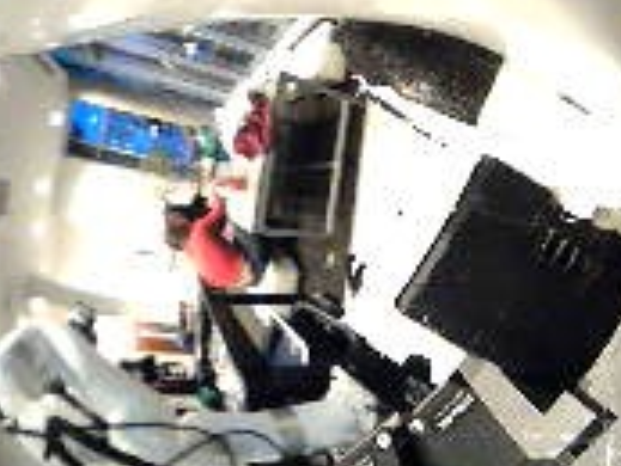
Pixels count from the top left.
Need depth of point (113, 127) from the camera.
About 16.1 feet
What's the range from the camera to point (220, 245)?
About 6.4 feet
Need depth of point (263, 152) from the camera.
About 4.8 feet
